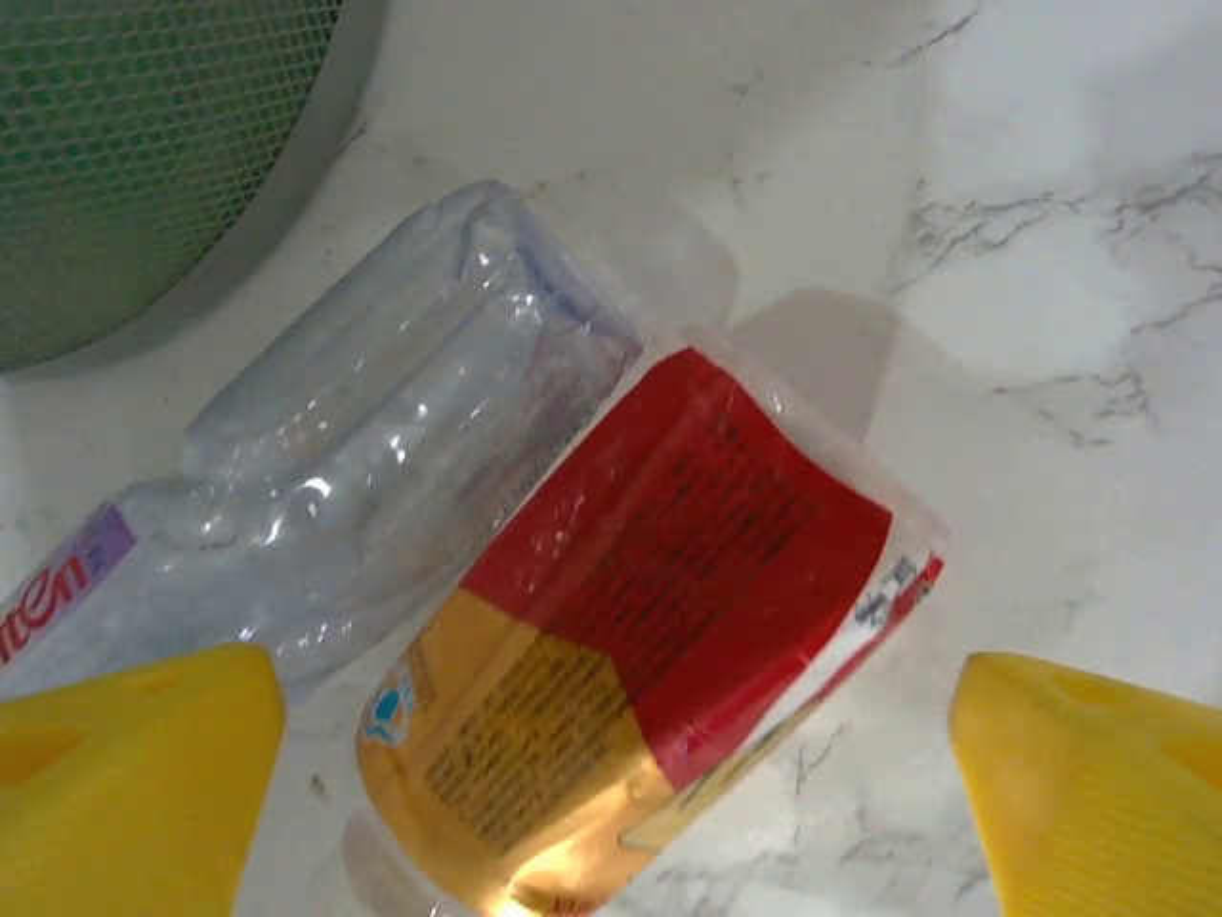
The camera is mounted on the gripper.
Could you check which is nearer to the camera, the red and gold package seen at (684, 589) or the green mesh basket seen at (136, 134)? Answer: red and gold package
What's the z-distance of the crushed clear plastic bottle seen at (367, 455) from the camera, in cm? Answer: 13.4
